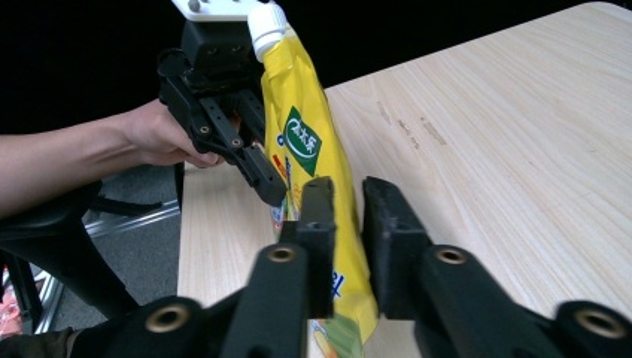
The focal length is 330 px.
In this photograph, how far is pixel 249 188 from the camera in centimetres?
35.3

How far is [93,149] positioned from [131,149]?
38mm

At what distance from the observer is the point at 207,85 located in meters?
0.26

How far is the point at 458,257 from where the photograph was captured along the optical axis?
7.0cm

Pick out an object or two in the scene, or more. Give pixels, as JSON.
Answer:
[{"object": "yellow film", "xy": [316, 172]}, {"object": "spout", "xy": [267, 24]}]

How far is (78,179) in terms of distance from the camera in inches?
13.44

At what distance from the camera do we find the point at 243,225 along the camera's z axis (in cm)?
32.3

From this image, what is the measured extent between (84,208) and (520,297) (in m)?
0.43

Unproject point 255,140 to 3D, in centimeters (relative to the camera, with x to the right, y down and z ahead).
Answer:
(-5.1, -3.2, 27.9)

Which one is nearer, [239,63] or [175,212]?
[239,63]

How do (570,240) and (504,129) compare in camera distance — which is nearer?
(570,240)

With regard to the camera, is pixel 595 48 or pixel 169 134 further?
pixel 595 48

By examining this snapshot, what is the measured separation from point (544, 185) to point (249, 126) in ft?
0.85

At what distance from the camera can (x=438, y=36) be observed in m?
0.64

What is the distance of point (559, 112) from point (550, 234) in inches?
5.91

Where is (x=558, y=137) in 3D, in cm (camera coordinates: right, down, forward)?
(23.2, -3.9, 30.8)

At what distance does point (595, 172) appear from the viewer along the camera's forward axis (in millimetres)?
276

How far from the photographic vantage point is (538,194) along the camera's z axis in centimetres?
27.4
